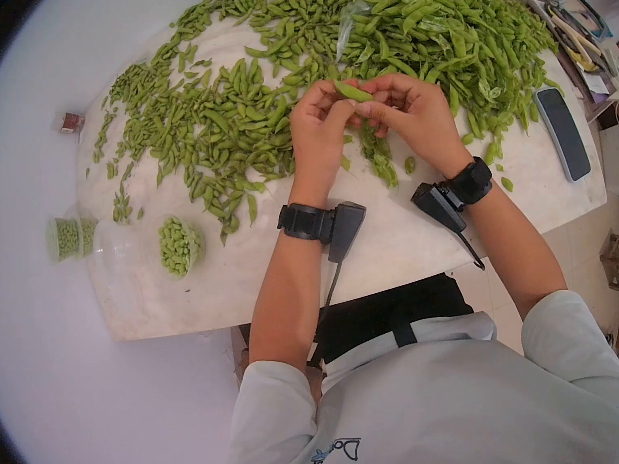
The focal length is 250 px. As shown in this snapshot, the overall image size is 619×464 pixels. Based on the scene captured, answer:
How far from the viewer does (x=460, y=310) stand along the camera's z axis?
40.0 centimetres

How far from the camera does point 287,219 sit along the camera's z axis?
26.7cm

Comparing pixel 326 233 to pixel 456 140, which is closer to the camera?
pixel 456 140

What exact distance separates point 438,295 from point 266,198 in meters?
0.34

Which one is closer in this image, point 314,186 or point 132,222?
point 314,186

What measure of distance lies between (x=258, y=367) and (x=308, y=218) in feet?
0.61

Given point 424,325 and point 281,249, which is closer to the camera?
point 281,249

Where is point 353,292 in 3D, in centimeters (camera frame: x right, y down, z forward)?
(5.7, 7.8, 31.4)

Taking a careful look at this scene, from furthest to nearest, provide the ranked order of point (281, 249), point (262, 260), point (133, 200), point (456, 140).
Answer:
point (133, 200) → point (262, 260) → point (281, 249) → point (456, 140)

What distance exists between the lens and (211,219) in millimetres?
361

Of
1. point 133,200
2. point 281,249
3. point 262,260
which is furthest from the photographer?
point 133,200

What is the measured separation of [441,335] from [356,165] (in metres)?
0.29

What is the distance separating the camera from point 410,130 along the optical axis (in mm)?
216

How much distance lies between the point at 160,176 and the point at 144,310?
0.911ft

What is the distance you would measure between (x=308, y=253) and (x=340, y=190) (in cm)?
9.1

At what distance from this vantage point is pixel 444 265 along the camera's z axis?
0.949 feet

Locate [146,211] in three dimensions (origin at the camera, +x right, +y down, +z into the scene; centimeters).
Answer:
(-31.4, -4.1, 40.2)

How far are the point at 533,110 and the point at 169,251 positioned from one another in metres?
0.61

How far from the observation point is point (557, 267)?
195mm

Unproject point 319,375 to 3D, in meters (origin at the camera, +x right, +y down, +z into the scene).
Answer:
(0.015, 0.347, 0.531)

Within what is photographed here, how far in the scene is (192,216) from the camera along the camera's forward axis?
37.0cm

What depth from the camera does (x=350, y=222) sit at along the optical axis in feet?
0.92

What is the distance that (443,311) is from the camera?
38.4 centimetres
